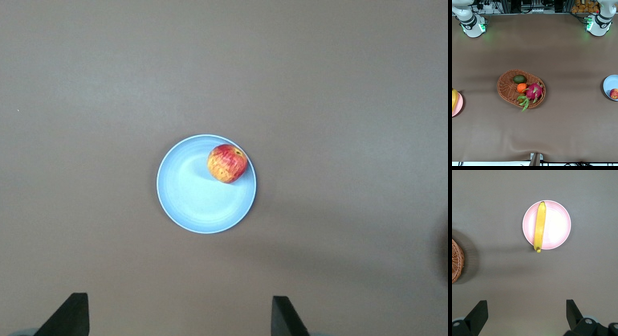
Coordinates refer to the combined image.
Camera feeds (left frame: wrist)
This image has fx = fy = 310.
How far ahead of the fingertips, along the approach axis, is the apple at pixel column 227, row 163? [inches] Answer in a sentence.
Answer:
The forward distance from the fingertips along the tool axis to the apple at pixel column 227, row 163 is 16.0 in.
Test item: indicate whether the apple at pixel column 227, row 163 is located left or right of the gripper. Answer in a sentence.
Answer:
Horizontally, the apple at pixel column 227, row 163 is offset from the gripper to the right.
